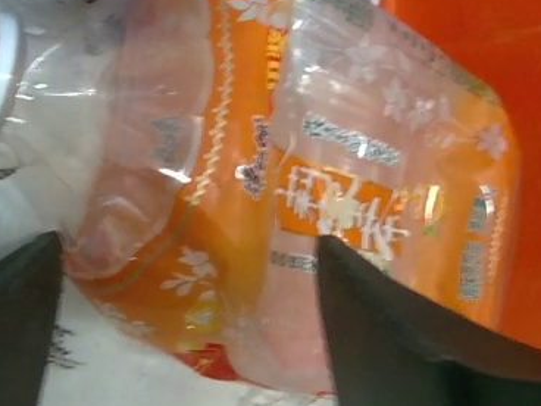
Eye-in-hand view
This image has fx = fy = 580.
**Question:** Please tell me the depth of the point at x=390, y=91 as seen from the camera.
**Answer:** 18.0 centimetres.

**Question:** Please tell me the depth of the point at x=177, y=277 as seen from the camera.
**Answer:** 12.9 centimetres.

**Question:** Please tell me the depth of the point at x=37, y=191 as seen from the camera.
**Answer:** 14.6 centimetres.

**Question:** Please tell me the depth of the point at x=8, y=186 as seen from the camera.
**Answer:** 14.0 centimetres.

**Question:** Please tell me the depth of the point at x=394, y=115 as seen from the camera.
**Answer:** 18.3 centimetres.

